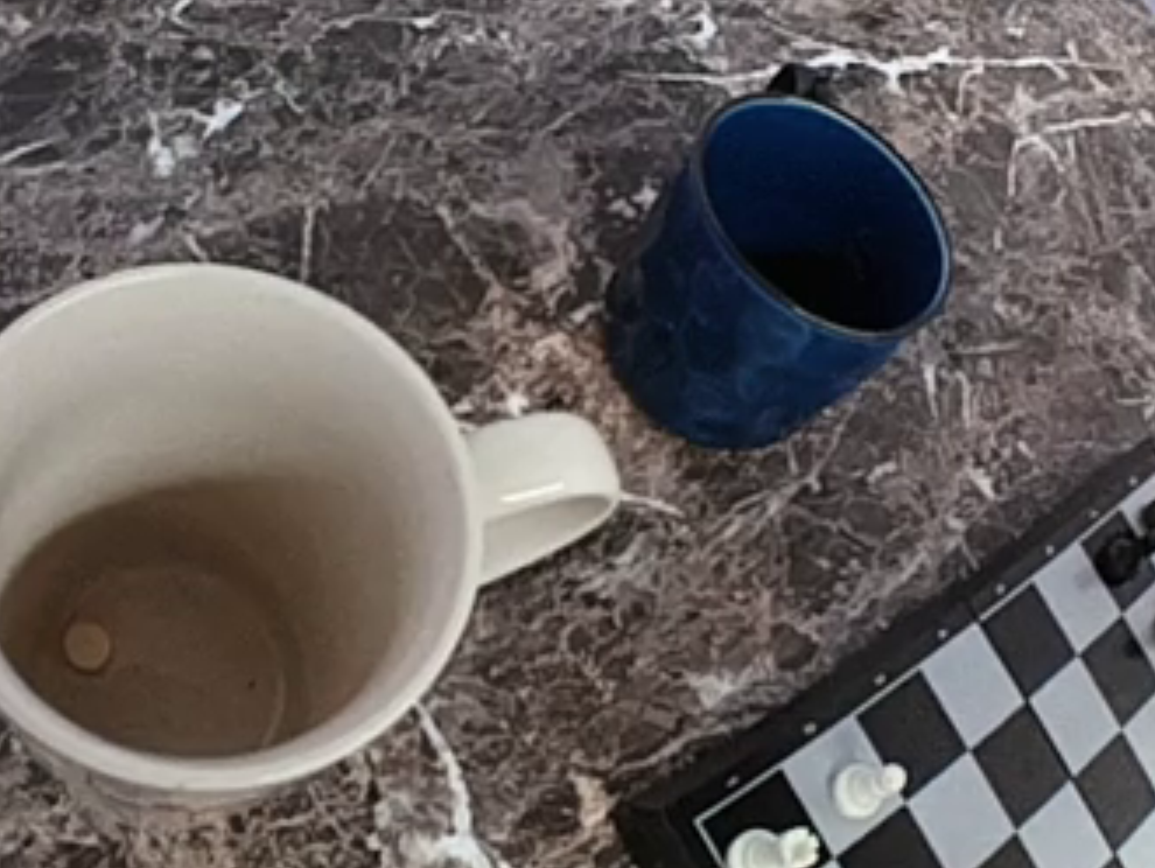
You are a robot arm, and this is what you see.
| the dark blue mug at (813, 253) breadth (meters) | 0.08 |
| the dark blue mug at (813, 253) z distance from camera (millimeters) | 390 |
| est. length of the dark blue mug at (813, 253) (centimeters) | 12 |
